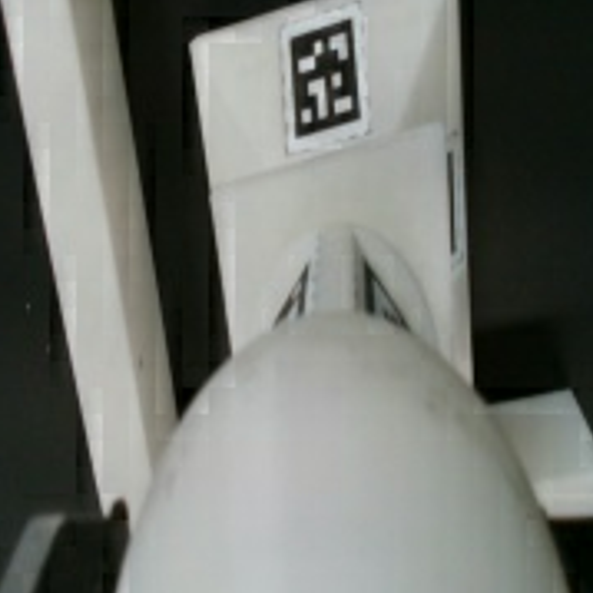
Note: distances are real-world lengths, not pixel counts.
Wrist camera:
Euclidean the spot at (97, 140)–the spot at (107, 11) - 26 mm.
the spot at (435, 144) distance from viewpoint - 124 mm.
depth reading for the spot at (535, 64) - 173 mm.
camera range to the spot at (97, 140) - 157 mm.
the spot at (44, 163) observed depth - 159 mm.
